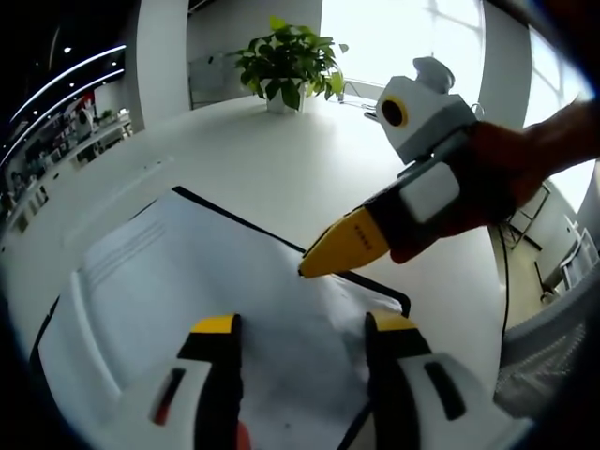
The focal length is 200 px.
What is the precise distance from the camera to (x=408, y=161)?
0.152m

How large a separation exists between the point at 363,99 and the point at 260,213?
1409mm

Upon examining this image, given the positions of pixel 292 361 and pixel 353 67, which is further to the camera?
pixel 353 67

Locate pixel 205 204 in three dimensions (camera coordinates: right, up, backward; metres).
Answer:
(-0.117, 0.025, -0.218)

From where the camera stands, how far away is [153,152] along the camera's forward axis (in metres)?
0.368

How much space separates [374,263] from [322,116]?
56.4cm

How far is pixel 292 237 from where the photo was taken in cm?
18.9

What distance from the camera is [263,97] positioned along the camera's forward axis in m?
0.498

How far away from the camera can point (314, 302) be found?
0.127m

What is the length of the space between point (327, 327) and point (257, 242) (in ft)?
0.309

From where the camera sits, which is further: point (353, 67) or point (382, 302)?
point (353, 67)

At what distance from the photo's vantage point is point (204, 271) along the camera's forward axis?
0.144 m

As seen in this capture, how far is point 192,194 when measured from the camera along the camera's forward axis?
0.767ft

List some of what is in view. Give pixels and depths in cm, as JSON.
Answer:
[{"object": "potted plant", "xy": [286, 66], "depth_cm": 44.5}]

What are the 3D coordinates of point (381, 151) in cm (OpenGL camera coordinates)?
(16.7, 15.8, -37.8)

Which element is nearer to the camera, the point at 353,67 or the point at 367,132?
the point at 367,132

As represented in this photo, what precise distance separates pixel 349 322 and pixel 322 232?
0.099 m

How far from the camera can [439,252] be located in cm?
18.0
